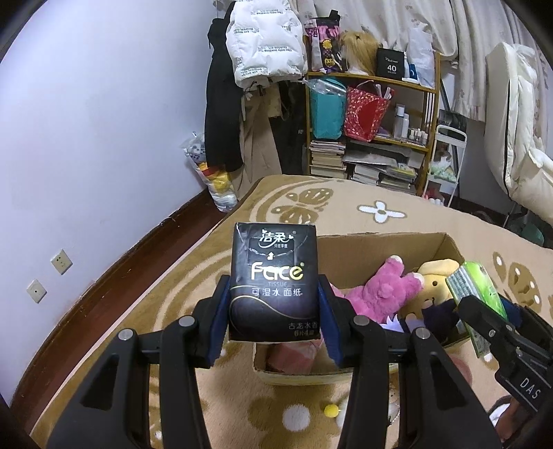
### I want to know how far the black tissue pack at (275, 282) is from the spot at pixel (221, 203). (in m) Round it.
Looks like 1.19 m.

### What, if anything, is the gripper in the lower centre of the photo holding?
It is holding a black pack with the word "Face" on it between its two black fingers.

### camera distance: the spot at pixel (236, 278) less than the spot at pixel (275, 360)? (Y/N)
Y

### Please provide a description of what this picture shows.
The picture shows a room in which black gripper fingers are positioned over a surface with a patterned covering, where an open box contains soft, colourful items, with a cluttered shelf, hanging garments and curtains in the background.

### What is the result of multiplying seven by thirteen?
Seven multiplied by thirteen is ninety-one.

